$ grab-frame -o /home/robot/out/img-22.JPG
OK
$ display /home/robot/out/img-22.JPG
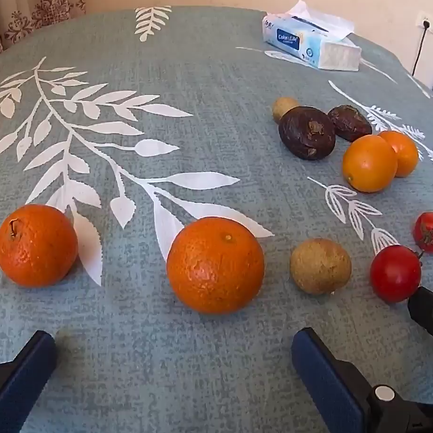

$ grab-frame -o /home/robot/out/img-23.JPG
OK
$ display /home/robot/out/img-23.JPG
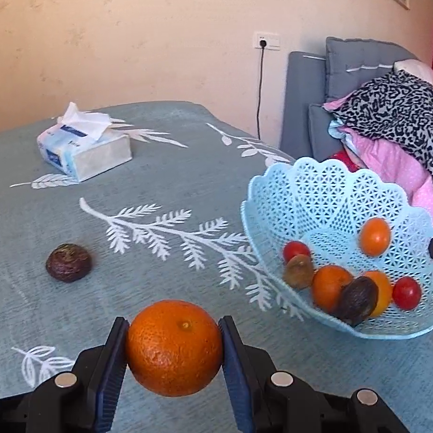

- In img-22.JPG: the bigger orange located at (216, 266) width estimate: 0.04 metres.
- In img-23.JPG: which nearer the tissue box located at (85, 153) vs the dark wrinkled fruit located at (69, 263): The dark wrinkled fruit.
